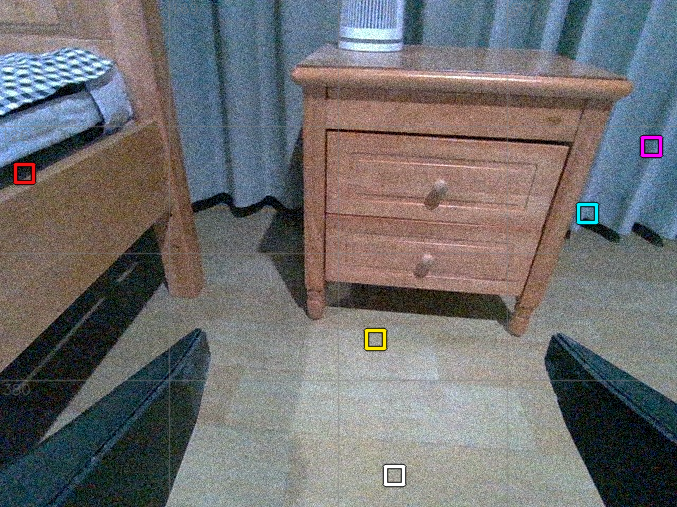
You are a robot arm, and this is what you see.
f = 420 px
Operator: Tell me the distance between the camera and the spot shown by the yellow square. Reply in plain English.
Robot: The range from the camera to the spot shown by the yellow square is 0.821 meters.
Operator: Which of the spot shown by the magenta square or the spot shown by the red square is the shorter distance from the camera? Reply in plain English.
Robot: Of the spot shown by the magenta square and the spot shown by the red square, the lower depth value goes to the spot shown by the red square.
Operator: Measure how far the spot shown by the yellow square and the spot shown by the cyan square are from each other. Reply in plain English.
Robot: A straight line from the spot shown by the yellow square to the spot shown by the cyan square would be 0.795 meters long.
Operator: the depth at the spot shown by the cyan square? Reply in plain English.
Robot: The estimated depth of the spot shown by the cyan square from the camera is 1.196 meters.
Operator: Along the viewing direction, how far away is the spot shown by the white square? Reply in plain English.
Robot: From where the picture was taken, the spot shown by the white square is about 0.586 meters away.
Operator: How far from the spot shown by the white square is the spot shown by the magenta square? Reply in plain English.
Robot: The vector from the spot shown by the magenta square to the spot shown by the white square has a length of 1.008 meters.
